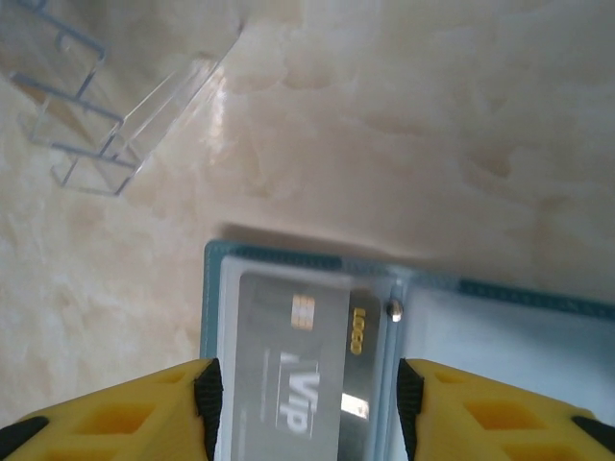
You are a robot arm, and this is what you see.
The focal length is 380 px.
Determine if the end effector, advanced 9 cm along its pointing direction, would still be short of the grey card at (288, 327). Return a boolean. False
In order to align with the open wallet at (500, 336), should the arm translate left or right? Right
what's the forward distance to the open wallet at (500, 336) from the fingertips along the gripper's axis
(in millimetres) Approximately 19 mm
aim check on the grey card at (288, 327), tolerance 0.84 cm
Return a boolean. False
